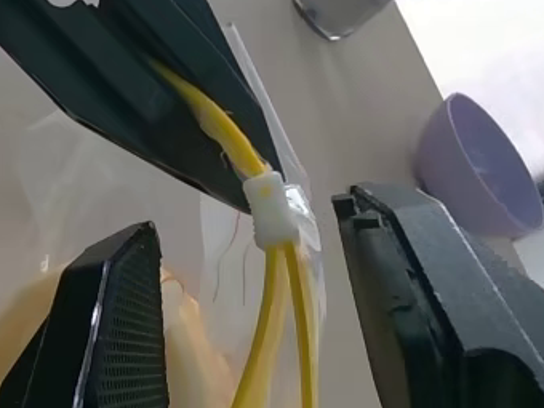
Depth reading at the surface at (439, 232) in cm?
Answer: 7.3
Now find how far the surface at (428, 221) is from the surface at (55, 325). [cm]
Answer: 4.5
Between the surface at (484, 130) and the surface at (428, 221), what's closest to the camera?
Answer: surface at (428, 221)
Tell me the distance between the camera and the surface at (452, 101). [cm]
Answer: 55.8
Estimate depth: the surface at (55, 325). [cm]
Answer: 7.3
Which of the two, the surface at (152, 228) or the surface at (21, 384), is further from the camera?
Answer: surface at (152, 228)
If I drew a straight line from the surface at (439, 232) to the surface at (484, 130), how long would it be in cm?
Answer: 56.8
